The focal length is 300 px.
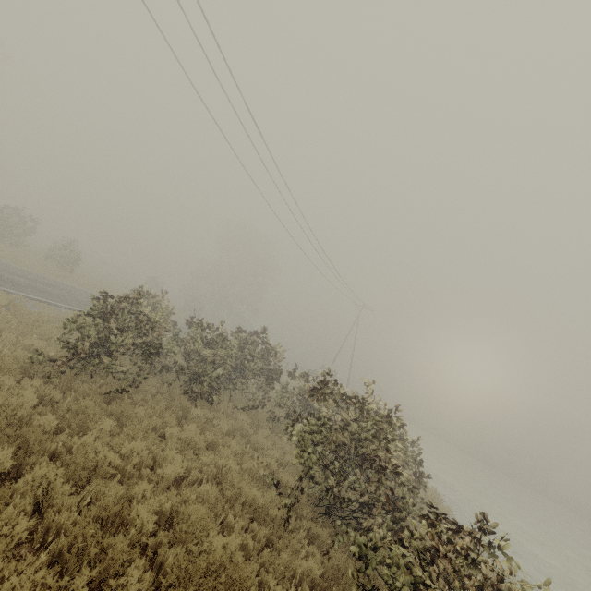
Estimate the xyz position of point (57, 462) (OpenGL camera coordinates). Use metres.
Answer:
(-4.19, -2.94, -5.21)

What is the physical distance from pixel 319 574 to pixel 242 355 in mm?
8642

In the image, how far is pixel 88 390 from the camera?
823cm

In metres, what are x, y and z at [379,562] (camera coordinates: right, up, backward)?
(1.26, -4.03, -4.45)

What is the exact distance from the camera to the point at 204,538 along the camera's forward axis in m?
4.79

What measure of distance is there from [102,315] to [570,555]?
31.4 metres

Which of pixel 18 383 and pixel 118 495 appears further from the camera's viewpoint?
pixel 18 383

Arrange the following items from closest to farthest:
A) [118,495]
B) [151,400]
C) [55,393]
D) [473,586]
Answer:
[473,586], [118,495], [55,393], [151,400]

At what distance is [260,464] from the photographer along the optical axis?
774 centimetres

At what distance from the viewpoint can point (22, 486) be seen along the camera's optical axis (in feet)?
14.7

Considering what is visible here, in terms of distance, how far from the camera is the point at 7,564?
3.38 metres

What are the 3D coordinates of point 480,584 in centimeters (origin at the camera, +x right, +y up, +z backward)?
(267, -418, -426)

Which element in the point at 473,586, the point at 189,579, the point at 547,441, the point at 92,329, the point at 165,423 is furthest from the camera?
the point at 547,441

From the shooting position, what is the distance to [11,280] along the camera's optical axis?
14.7 metres

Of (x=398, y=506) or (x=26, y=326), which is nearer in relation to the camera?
(x=398, y=506)
